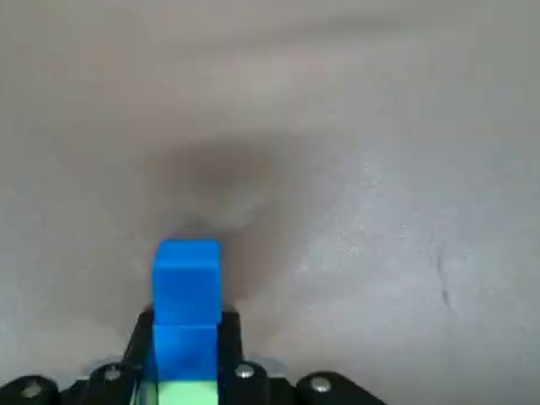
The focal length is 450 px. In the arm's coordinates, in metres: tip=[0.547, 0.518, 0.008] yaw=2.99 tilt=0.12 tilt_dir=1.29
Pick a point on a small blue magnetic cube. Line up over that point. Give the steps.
Small blue magnetic cube: pixel (187, 270)
Where the gripper would land: (192, 331)
Error right in the picture ≈ 0.000 m
Error up in the picture ≈ 0.030 m
Picture right, in the arm's axes = (cos(yaw), sin(yaw)) = (cos(2.99), sin(2.99)) = (-0.989, 0.151)
Picture up, in the arm's axes = (-sin(yaw), cos(yaw)) = (-0.151, -0.989)
Move = error right × picture right + error up × picture up = 0.000 × (-0.989, 0.151) + 0.030 × (-0.151, -0.989) = (-0.005, -0.030) m
New position = tip + move = (0.547, 0.518) + (-0.005, -0.030) = (0.542, 0.488) m
Length of the move = √((-0.005)² + (-0.030)²) = 0.030 m
Lined up to begin with (within 0.02 m)? 0.030 ≥ 0.02, so no
